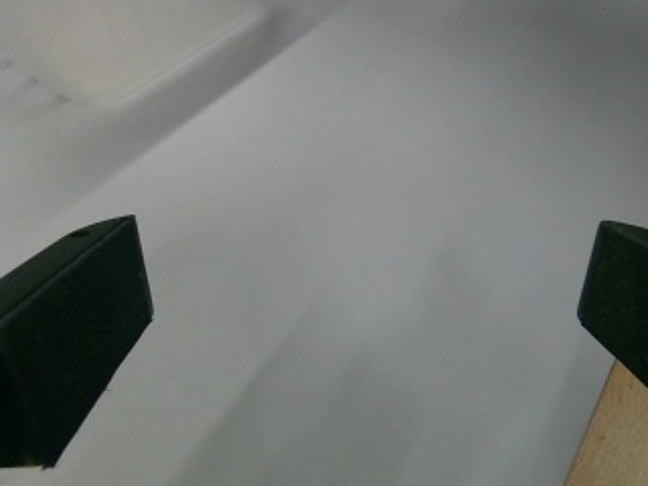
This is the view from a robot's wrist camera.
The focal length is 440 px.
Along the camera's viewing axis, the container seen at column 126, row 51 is 7.8 inches out.
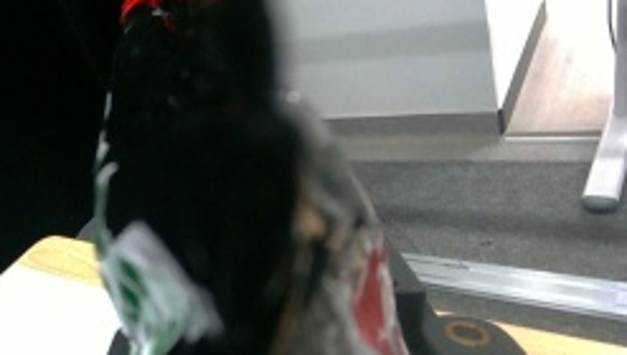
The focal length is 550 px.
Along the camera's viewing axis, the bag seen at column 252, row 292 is 1.9 inches out.
